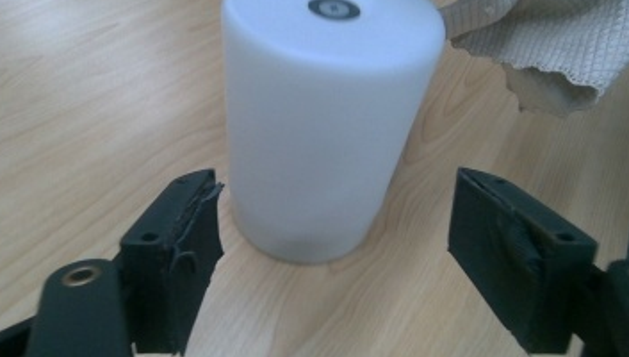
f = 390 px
The spot at (366, 241) lies at roughly 220 mm from the camera.
The estimated distance from the spot at (556, 131) to the spot at (366, 241) is 196 mm.
From where the picture was taken, the spot at (41, 181) is about 217 mm away.
Relative to the camera, the spot at (41, 52) sits at a depth of 292 mm.
With the spot at (168, 313) set to zero depth, the spot at (556, 131) sits at 244 mm.
The extra depth of the spot at (293, 273) over the spot at (164, 304) is 137 mm.
A straight line from the spot at (41, 181) to the spot at (164, 304) would be 203 mm long.
